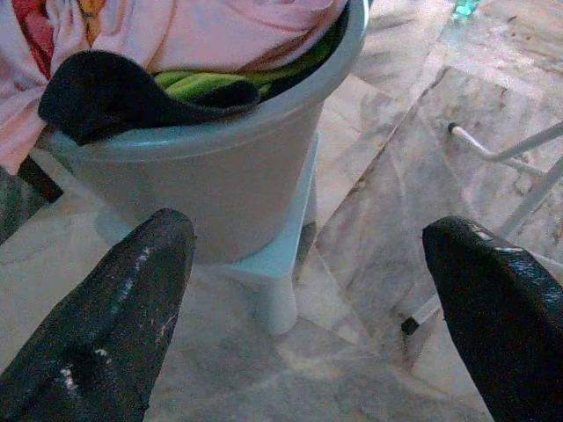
distant one of the point at (317, 306), the point at (464, 291): the point at (317, 306)
spatial distance the point at (464, 291) to the point at (258, 302): 591 mm
estimated 3D distance, the point at (520, 28) to the point at (336, 117): 776 mm
the point at (258, 302) observed depth: 646 mm
more distant of the point at (313, 403) / the point at (520, 28): the point at (520, 28)
distance from the point at (313, 403) to the point at (113, 32): 641 mm
farther from viewpoint the point at (113, 32) vs the point at (336, 117): the point at (336, 117)
